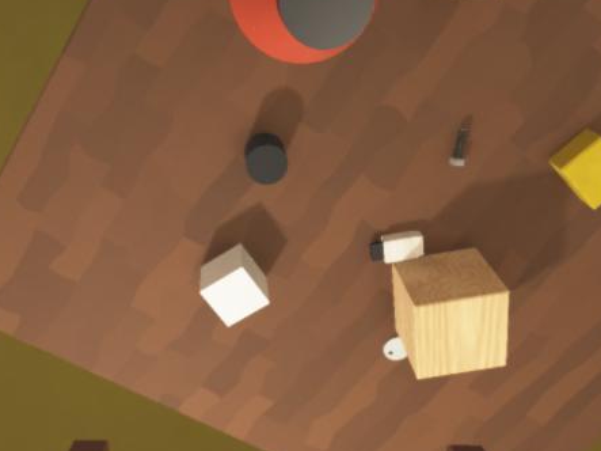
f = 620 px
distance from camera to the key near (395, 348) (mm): 488
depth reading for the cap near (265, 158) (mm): 382
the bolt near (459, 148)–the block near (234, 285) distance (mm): 174
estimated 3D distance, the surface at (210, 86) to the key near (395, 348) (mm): 248
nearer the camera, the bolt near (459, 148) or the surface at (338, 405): bolt near (459, 148)
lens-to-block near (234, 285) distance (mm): 410
